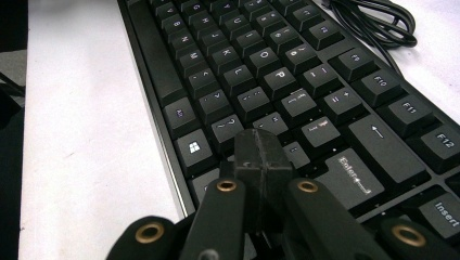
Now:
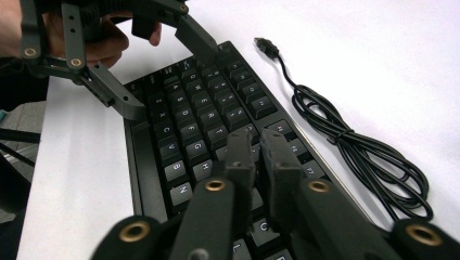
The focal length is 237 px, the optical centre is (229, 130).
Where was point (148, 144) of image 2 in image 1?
[145, 12]
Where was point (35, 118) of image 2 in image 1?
[12, 71]
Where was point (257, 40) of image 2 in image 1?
out of view
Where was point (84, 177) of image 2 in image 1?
[81, 53]
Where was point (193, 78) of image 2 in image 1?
out of view
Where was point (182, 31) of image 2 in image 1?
out of view
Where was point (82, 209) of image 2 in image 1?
[84, 77]
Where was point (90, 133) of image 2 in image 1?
[82, 20]
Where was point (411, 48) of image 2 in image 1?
out of view
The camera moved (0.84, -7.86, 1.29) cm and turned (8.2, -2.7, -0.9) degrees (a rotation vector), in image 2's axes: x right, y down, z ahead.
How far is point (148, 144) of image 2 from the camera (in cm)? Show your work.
In image 1: (145, 12)
Lens distortion: small
Corrected for the turn = (145, 12) rotated by (-8.2, 2.7, 0.9) degrees = (163, 52)
Parallax in y = 52 - 144 = -92 px
Pixels from centre = 52 - 130 = -78 px
Depth = (focal length * move down - pixels from centre * move ahead) / parallax = (237 * (-7.86) - (-78) * 1.29) / (-92) = (-1862.82 - (-100.62)) / (-92) = -1762.2 / (-92) = 19.2 cm
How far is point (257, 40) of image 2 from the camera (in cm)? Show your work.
In image 1: out of view, so can't triangulate
Estimated depth ~ 26.7 cm
